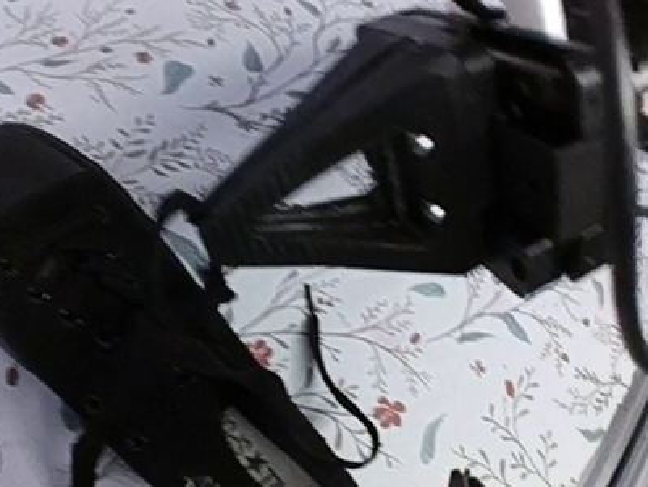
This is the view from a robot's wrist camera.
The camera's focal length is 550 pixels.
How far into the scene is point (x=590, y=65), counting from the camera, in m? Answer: 0.112m
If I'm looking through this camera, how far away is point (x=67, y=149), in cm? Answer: 22.6cm
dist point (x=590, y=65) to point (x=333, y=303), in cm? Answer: 20.2cm
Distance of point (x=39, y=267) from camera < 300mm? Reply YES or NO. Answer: YES
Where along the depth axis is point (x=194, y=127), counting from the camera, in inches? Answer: 12.3in
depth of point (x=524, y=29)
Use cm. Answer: 13.4cm
